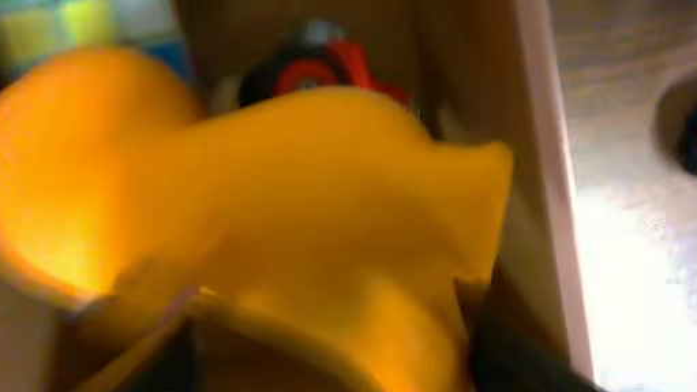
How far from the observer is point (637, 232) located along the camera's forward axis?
256mm

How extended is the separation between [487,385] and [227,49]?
0.18m

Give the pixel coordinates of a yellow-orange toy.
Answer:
[284, 208]

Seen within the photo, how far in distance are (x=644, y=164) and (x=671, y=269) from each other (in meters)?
0.07

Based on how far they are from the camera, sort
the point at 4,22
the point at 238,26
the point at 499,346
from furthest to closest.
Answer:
the point at 238,26
the point at 4,22
the point at 499,346

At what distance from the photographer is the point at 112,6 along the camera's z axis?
14.1cm

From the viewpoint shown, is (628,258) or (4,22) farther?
(628,258)

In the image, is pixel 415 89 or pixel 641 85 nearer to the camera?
pixel 415 89

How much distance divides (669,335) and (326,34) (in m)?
0.27

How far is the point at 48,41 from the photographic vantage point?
0.456 feet

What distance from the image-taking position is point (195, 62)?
202mm

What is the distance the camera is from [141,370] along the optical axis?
0.07 meters

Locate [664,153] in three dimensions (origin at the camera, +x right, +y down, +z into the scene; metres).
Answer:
(0.180, -0.024, 0.252)

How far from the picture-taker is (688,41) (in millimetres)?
244

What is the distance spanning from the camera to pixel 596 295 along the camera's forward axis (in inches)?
10.13

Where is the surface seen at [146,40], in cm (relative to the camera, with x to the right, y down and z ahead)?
(-6.7, -5.2, 14.4)

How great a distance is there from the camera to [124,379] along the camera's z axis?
2.62 inches

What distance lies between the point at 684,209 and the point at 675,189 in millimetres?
14
